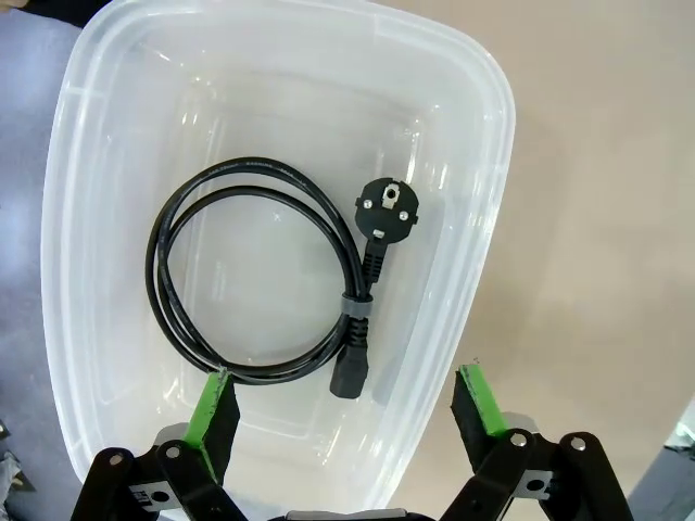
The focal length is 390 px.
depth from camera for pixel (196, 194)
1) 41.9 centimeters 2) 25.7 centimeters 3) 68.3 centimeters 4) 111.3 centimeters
2)

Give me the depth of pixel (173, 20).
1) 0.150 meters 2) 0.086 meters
1)

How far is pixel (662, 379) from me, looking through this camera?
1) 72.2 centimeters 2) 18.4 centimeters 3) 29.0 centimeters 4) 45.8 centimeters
3)

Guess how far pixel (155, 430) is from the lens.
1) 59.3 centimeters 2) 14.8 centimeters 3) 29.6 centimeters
3)

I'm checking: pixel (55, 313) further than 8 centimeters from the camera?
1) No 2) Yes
2)

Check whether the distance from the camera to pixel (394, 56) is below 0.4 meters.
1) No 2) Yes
2)

